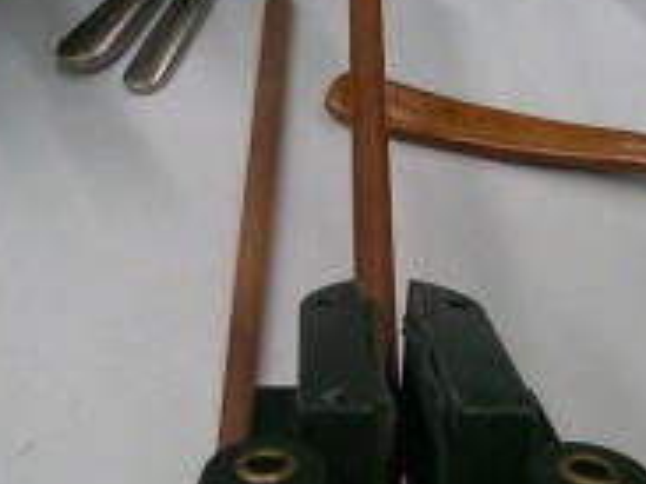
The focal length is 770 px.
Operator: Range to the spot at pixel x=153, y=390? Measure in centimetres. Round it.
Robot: 17
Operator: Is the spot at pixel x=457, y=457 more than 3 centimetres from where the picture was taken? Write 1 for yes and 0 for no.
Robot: 1
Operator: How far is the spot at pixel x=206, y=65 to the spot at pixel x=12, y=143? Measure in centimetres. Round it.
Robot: 6
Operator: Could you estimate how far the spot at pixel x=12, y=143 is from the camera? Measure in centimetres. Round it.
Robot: 22
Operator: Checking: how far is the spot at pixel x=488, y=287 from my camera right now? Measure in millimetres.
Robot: 179
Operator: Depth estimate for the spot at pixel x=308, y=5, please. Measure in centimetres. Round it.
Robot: 25
